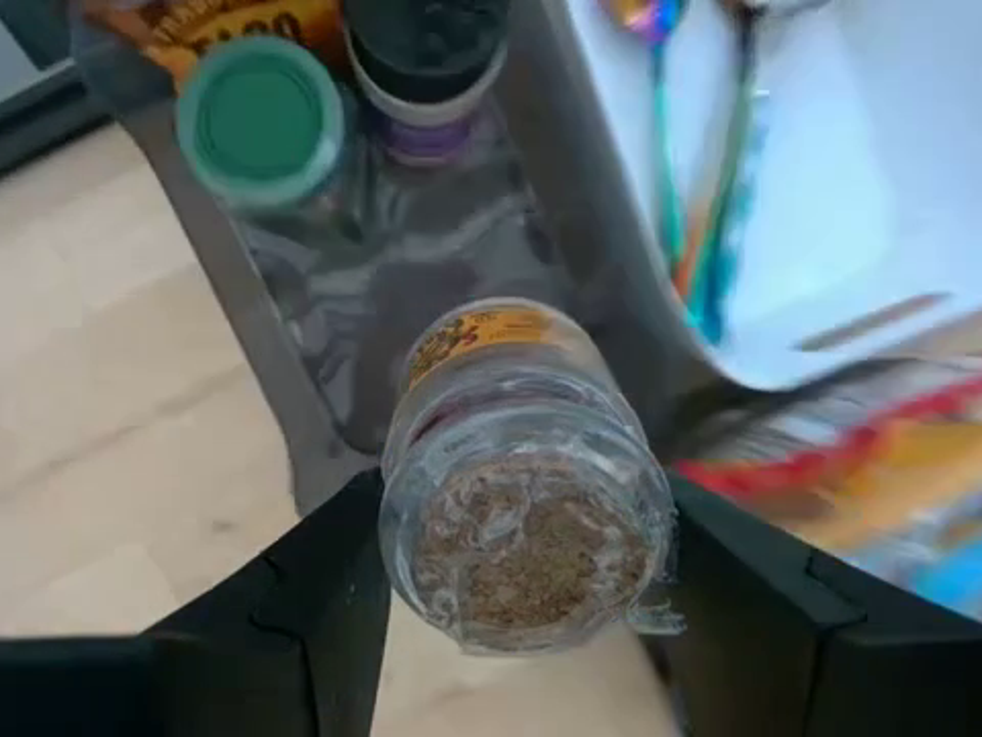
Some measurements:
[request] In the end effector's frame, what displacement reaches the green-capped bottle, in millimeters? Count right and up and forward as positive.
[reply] [-61, 58, 93]
